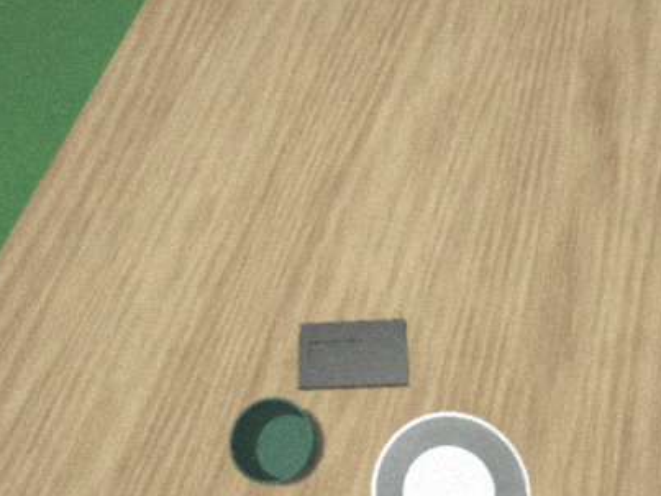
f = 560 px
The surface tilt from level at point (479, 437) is 57°.
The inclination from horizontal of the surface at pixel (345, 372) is 0°.
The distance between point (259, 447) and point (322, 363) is 3.1 inches.
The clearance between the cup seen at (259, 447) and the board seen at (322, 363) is 0.6 inches.
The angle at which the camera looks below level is 63°.
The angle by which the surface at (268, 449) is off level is 0°.
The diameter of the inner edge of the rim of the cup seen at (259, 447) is 2.1 inches.
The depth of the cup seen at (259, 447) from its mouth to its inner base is 1.8 inches.
